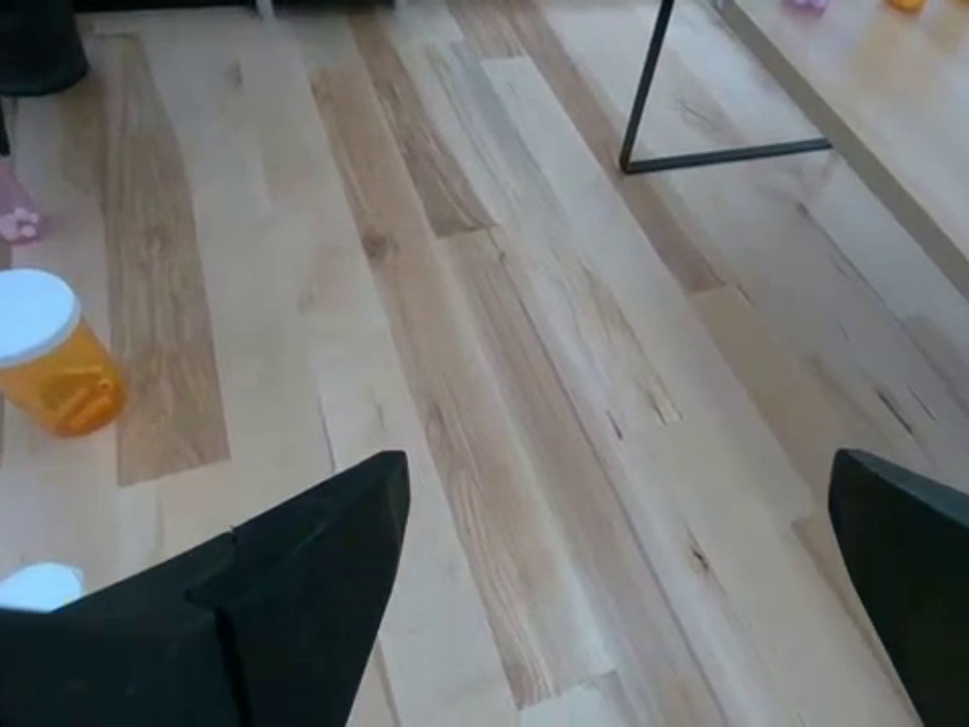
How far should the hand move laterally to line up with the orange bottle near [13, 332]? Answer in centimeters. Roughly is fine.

left: 22 cm

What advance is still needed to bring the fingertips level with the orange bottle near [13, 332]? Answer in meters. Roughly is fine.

0.14 m

